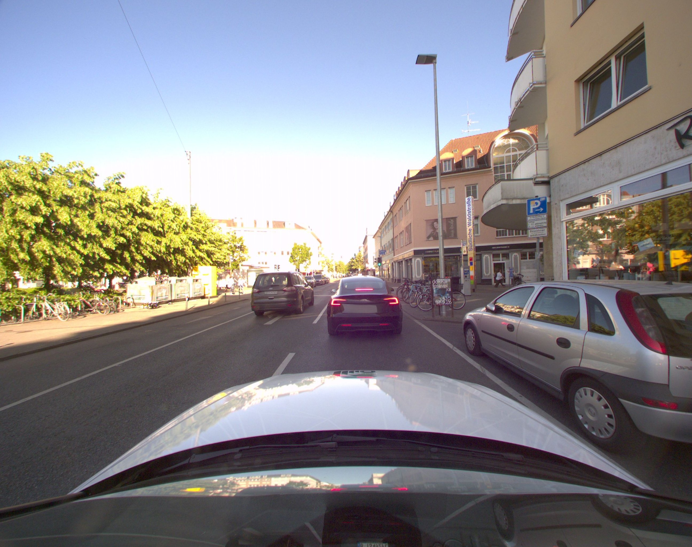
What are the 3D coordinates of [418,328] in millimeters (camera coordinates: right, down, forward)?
(1809, 1500, 6959)

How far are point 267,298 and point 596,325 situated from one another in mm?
8596

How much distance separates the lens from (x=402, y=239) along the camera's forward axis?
34184mm

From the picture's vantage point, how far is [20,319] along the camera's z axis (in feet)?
32.7

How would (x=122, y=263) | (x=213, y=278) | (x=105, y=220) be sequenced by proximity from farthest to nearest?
(x=213, y=278) → (x=122, y=263) → (x=105, y=220)

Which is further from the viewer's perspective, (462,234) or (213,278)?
(462,234)

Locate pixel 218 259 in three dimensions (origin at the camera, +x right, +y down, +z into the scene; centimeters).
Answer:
(-1121, -108, 2193)

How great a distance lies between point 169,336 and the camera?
7.09 m

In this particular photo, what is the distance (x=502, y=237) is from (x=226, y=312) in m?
24.1

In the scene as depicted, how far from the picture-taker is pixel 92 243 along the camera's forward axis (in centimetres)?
1182

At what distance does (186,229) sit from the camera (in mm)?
18298

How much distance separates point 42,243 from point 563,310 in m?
15.7

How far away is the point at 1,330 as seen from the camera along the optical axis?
8.67 metres

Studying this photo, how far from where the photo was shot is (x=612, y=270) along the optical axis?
26.7ft

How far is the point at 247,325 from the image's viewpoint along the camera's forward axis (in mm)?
8183

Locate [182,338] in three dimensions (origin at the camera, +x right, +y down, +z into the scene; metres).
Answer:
(-4.34, 1.70, 6.68)

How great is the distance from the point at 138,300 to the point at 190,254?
428 centimetres

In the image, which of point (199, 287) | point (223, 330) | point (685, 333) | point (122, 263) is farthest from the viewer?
point (199, 287)

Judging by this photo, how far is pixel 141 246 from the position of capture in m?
14.4

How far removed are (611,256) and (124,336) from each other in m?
14.0

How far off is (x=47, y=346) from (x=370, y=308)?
8.39 metres

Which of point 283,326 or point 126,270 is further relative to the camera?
point 126,270

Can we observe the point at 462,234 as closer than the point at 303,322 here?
No
